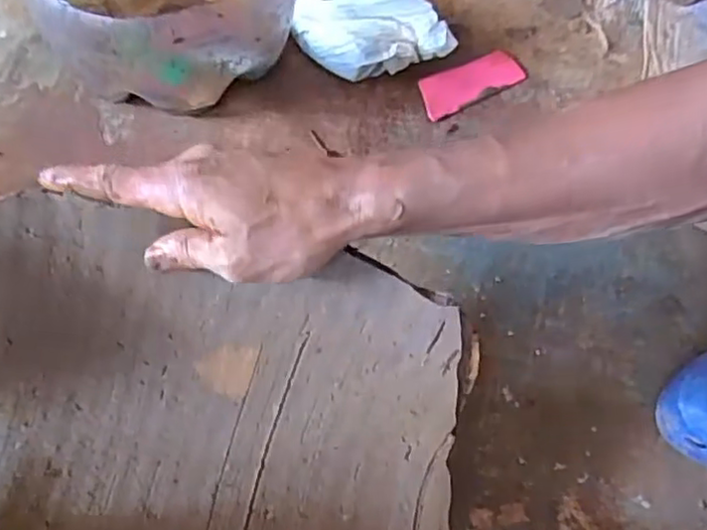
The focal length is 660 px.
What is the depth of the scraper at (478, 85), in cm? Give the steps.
Opposite edges: (422, 103), (523, 67)
True size ≈ 10.6 cm
Size in pixels = sqrt((523 - 422)^2 + (103 - 67)^2) = 107 px
Depth = focal length * true size / size in pixels = 660 * 10.6 / 107 = 65.4 cm
